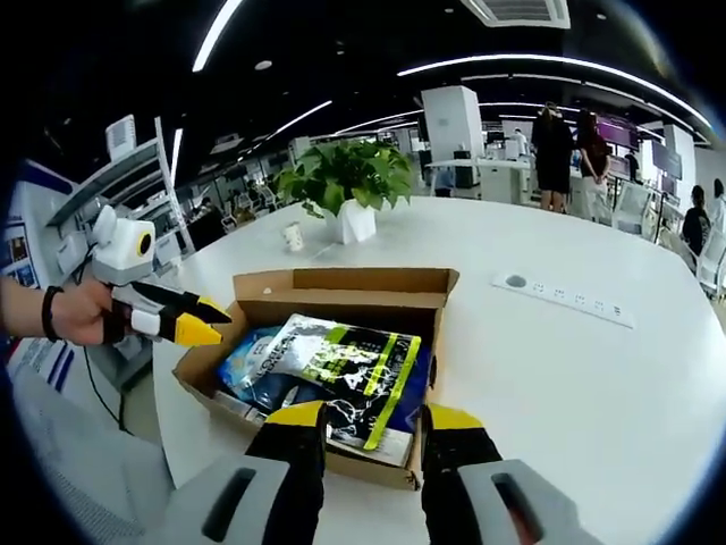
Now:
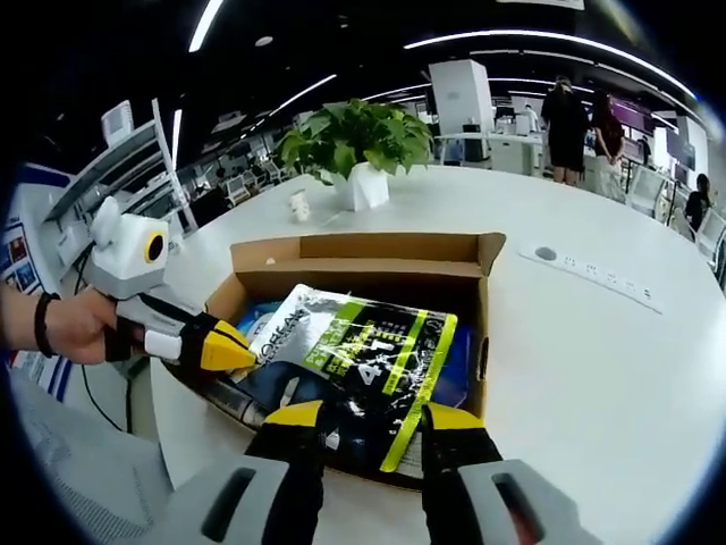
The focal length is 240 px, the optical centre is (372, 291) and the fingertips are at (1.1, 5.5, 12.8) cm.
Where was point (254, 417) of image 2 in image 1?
[255, 421]
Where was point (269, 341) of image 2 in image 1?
[268, 357]
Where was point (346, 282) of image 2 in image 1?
[333, 311]
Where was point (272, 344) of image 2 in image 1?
[271, 359]
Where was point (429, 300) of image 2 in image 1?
[400, 325]
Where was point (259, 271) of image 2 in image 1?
[258, 301]
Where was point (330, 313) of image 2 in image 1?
[320, 336]
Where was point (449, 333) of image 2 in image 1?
[414, 350]
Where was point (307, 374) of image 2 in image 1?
[304, 382]
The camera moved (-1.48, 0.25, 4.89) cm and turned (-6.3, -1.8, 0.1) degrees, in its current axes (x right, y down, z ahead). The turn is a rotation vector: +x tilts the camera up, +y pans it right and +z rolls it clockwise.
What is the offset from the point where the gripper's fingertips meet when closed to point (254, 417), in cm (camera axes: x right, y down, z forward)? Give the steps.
Same point in image 1: (255, 421)
Lens distortion: too large to triangulate
Estimated depth: about 17.7 cm
Right of the camera: about -10.7 cm
Down from the camera: about 11.4 cm
From the fingertips = (right, down, depth) - fingertips = (-10.7, 11.4, 17.7) - (1.1, 5.5, 12.8) = (-11.8, 5.9, 4.9) cm
Between the fingers? no
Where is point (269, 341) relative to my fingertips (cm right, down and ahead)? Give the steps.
Same point in image 1: (268, 357)
Lens distortion: too large to triangulate
Estimated depth: about 19.0 cm
Right of the camera: about -8.8 cm
Down from the camera: about 4.3 cm
From the fingertips = (right, down, depth) - fingertips = (-8.8, 4.3, 19.0) - (1.1, 5.5, 12.8) = (-9.9, -1.2, 6.2) cm
Between the fingers? no
